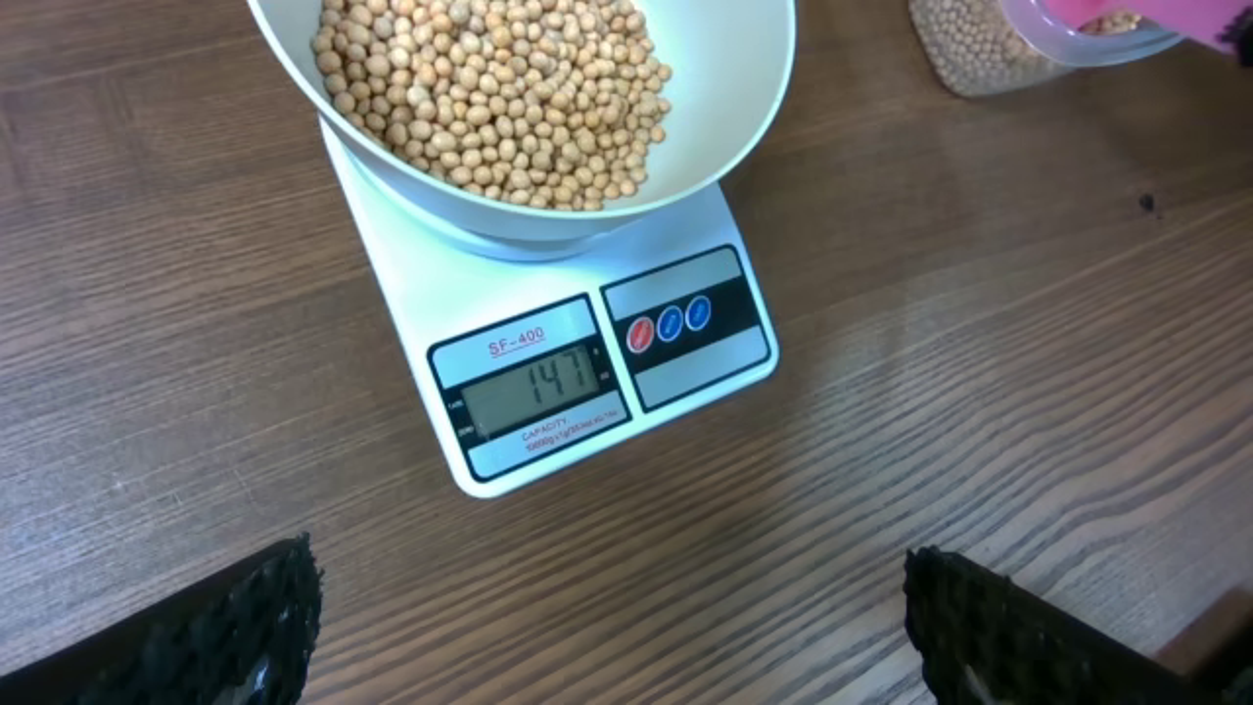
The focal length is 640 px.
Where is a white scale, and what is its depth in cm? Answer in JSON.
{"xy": [572, 349], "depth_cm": 25.8}
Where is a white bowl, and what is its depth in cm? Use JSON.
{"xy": [725, 40], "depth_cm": 23.9}
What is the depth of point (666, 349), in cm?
27.1
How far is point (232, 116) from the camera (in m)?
0.25
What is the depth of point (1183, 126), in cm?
43.9
